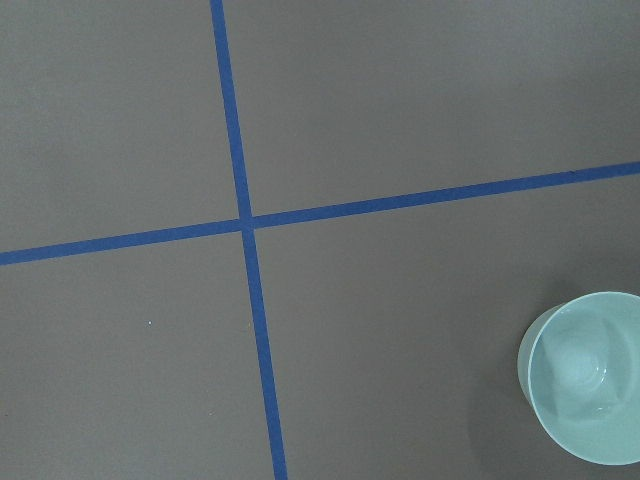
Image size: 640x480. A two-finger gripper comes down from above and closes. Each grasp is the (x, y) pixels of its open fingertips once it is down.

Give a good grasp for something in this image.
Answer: [[504, 354], [536, 359]]

